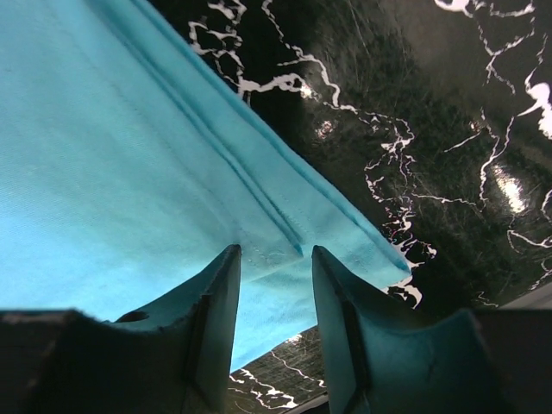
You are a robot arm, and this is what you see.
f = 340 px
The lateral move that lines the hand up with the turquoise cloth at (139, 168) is 0.050 metres to the left.
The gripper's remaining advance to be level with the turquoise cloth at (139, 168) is 0.011 metres.
